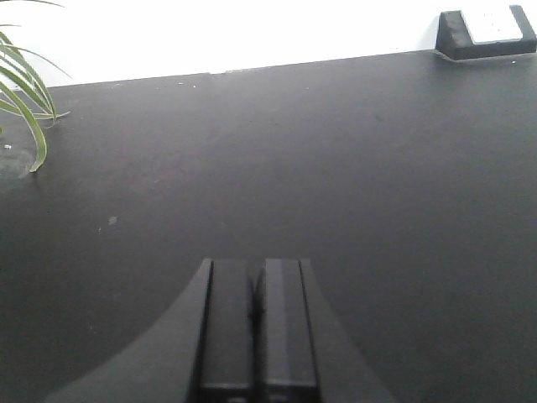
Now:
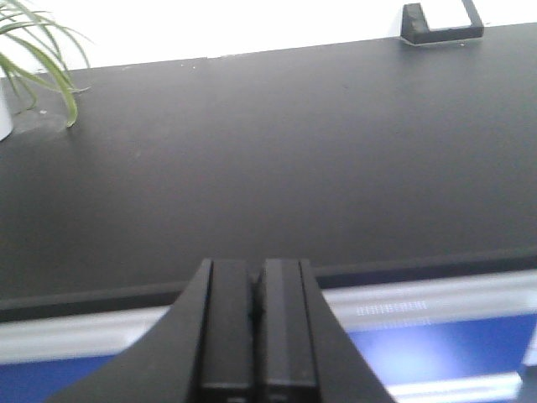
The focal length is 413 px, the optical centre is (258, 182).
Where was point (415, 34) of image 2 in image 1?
[456, 48]
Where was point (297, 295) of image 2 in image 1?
on the gripper
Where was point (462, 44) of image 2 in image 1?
[513, 62]
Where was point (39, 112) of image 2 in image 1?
[4, 146]
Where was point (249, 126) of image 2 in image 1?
[262, 177]
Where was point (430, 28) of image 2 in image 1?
[474, 42]
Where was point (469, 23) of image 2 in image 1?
[520, 35]
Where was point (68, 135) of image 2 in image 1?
[31, 184]
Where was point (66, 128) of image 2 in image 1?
[30, 173]
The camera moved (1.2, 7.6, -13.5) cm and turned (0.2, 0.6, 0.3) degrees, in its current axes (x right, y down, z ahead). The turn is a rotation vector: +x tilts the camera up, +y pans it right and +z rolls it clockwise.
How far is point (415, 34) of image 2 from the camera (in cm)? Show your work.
Same point in image 1: (456, 48)
Lens distortion: small
Without the rotation = (456, 48) rotated by (-0.2, -0.6, -0.3) degrees = (450, 49)
Shift in x = 450 − 415 = 35 px
Pixels from centre = 450 − 258 = 192 px
Depth = (focal length × move right − pixels from centre × move ahead) / shift = (413 × 1.2 − 192 × (-13.5)) / 35 = (495.6 − (-2592)) / 35 = 3087.6 / 35 = 88.2 cm
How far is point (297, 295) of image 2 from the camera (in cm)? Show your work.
Same point in image 1: it moves with the camera, so can't triangulate
Depth ≈ 9.9 cm
